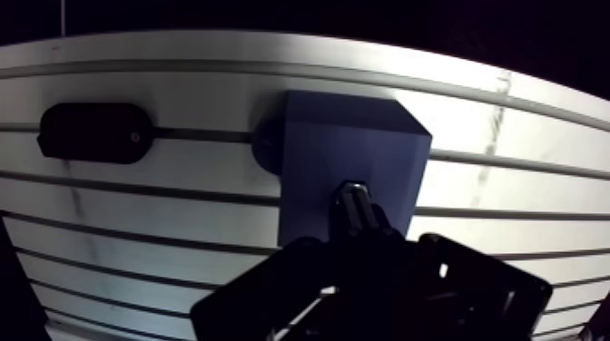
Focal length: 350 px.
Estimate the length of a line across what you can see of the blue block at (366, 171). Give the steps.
Real size ≈ 7.3 cm
Edge pixels: (283, 168), (422, 174)
Size in the image = √((422 − 283)² + (174 − 168)²) = 139 px
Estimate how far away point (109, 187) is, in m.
0.265
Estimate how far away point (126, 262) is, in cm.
29.9
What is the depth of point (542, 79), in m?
0.213
